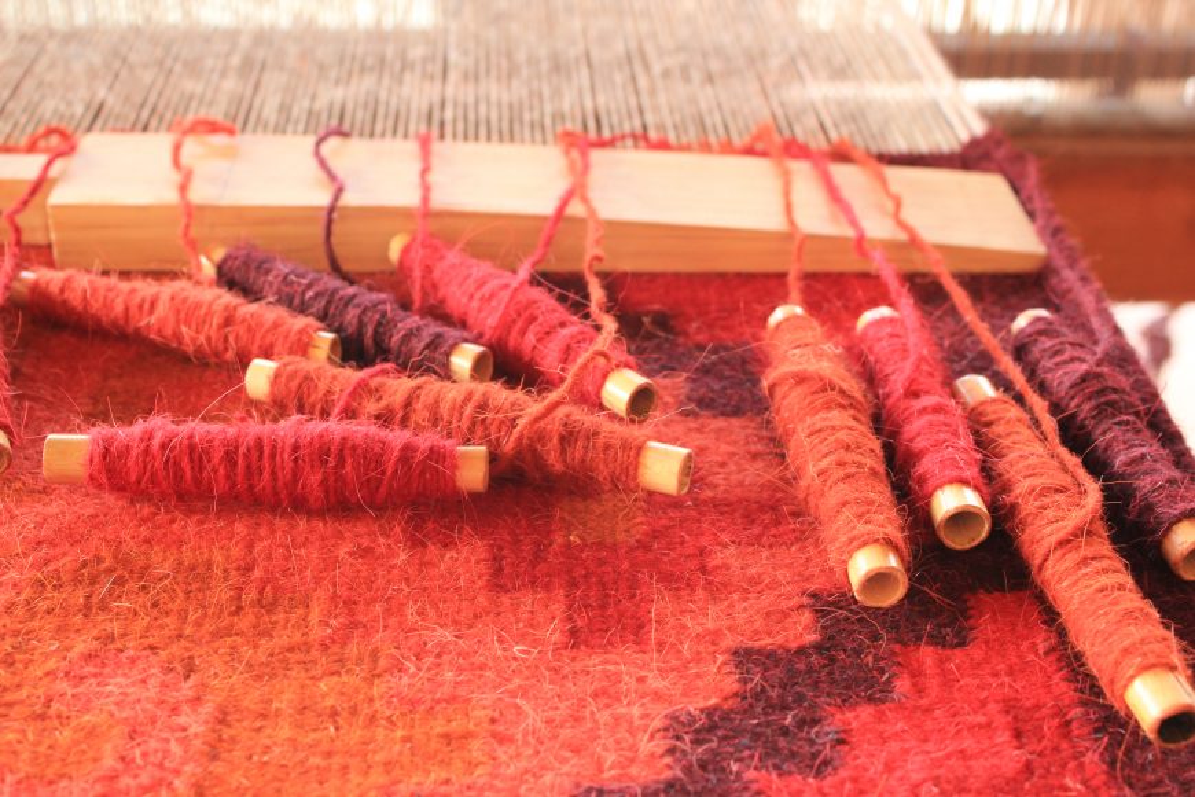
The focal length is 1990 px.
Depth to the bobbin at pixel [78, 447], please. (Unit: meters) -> 0.586m
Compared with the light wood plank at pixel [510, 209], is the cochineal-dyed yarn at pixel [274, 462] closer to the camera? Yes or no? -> yes
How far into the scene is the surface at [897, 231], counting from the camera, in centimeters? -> 72.9cm
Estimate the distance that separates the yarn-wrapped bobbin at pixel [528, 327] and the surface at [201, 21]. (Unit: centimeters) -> 31.3cm
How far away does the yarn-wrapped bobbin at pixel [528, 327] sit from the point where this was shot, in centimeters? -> 64.5cm
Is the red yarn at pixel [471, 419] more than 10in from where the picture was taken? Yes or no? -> yes
